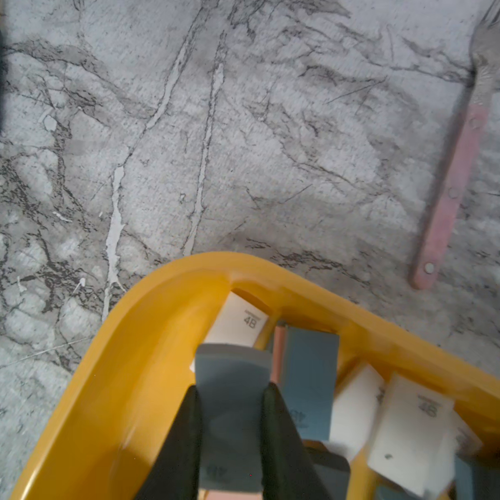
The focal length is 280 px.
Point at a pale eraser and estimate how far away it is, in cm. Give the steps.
Position in the image: (238, 325)
Edge pixels: (217, 316), (256, 338)
Apparent size = √((256 − 217)² + (338 − 316)²) = 45 px
Real size ≈ 2.4 cm
Distance = focal length × real size ÷ apparent size = 280 × 2.4 ÷ 45 = 14.9 cm
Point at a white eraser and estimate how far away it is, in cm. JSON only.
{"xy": [413, 424], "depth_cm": 12.6}
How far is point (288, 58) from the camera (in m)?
0.202
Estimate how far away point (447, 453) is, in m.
0.135
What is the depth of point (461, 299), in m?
0.166
